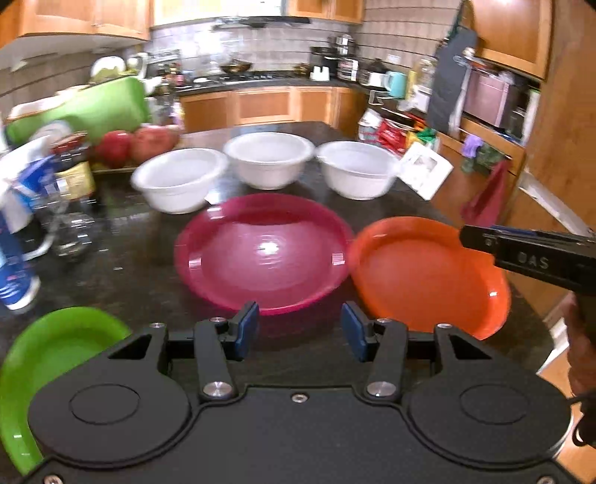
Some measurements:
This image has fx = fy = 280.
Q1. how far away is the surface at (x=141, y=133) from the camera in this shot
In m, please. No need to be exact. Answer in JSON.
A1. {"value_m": 0.4}

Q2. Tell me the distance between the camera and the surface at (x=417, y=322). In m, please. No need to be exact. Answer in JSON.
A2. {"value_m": 0.2}

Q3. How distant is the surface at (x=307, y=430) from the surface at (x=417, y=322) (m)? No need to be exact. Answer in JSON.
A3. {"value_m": 0.2}

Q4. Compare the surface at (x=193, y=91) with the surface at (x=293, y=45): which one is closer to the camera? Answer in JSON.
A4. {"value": "surface at (x=193, y=91)"}

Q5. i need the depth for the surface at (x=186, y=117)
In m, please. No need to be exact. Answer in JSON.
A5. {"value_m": 2.0}

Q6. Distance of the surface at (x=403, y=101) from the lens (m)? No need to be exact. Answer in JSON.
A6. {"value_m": 1.7}

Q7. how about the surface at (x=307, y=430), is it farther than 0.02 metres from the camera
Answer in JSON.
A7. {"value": true}

